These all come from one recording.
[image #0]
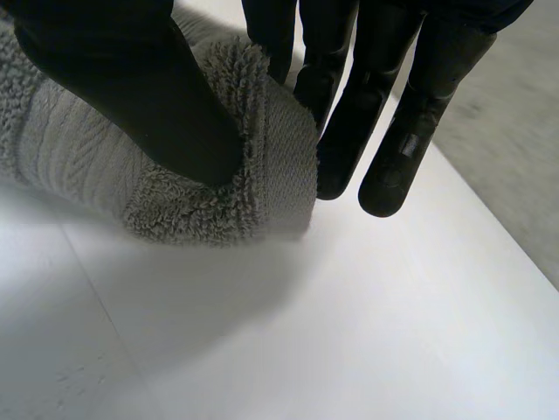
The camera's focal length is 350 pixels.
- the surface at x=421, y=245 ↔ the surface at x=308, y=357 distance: 8 inches
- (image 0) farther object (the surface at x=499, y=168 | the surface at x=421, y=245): the surface at x=499, y=168
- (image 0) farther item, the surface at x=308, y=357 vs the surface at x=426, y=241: the surface at x=426, y=241
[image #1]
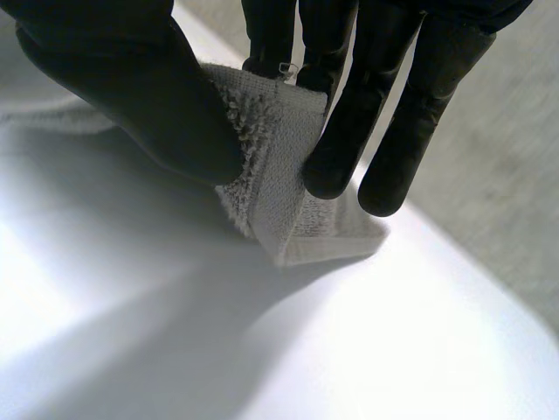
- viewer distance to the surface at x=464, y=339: 17 inches
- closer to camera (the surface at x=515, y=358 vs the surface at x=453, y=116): the surface at x=515, y=358
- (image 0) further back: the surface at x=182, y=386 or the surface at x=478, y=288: the surface at x=478, y=288
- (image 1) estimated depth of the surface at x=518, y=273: 23 inches
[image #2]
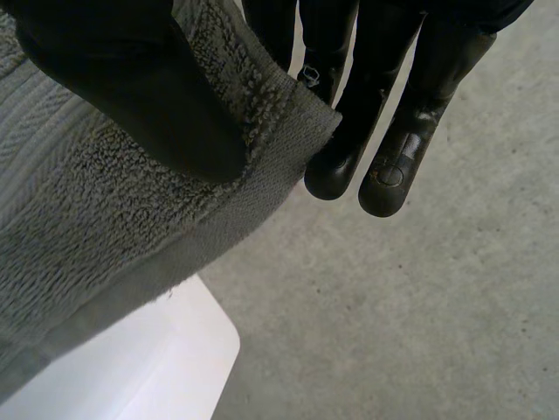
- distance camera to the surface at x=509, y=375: 28 inches
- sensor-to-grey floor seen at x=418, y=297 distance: 28 inches
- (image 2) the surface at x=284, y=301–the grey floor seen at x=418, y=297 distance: 11 inches
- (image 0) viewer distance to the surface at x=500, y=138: 20 inches
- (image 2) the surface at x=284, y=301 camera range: 30 inches
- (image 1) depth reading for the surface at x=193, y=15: 32 inches
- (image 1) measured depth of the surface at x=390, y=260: 20 inches
